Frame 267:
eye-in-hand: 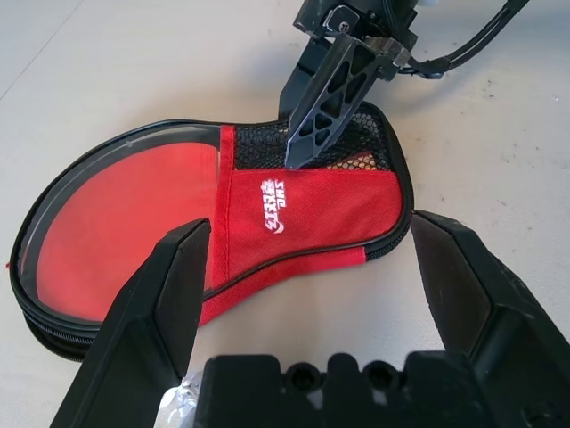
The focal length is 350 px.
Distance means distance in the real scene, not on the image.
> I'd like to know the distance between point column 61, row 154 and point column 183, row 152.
It's about 13.2 cm.
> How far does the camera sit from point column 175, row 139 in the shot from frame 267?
About 29.0 cm from the camera.
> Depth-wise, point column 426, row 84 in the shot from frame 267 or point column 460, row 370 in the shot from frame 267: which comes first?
Going with point column 460, row 370 in the shot from frame 267.
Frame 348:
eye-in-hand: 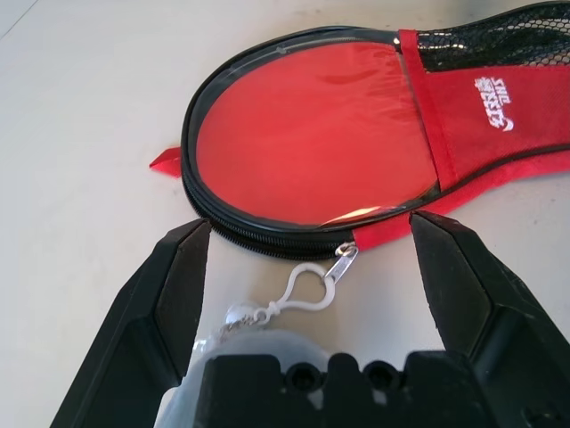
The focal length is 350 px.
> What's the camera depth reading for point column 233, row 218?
Point column 233, row 218 sits about 21.8 cm away.
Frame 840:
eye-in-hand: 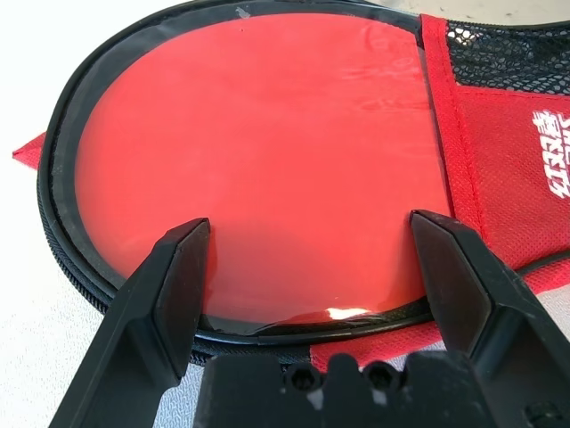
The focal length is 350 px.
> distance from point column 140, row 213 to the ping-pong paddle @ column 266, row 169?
~5.0 cm
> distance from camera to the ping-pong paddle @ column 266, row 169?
It's roughly 13.6 cm from the lens.
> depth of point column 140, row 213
13.0 cm from the camera.
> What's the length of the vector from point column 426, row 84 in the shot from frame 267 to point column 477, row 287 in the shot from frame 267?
~24.2 cm
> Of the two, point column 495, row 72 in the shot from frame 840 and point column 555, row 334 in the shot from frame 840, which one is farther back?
Point column 495, row 72 in the shot from frame 840 lies farther out.
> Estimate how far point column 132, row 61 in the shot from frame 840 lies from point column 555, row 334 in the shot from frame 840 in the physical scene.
Looks like 18.8 cm.
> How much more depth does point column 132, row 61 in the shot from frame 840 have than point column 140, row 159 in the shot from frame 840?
That's about 2.7 cm.
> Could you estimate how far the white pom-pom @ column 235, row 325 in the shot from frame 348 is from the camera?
The white pom-pom @ column 235, row 325 in the shot from frame 348 sits about 19.1 cm away.
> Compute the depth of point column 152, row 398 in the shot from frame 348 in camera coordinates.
Point column 152, row 398 in the shot from frame 348 sits about 8.3 cm away.
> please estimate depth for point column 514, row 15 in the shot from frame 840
Estimated at 19.1 cm.
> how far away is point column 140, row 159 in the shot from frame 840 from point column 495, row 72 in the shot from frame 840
Approximately 15.5 cm.
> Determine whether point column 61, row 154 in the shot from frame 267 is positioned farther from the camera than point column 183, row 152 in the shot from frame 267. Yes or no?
yes
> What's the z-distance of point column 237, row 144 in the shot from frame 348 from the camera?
Maybe 24.8 cm.
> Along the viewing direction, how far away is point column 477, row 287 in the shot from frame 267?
8.1 cm or so.
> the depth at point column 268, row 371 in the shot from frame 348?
Somewhere near 6.4 cm.
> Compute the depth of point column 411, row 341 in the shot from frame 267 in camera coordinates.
It's about 19.0 cm away.
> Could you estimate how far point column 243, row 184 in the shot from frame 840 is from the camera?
Somewhere near 13.3 cm.
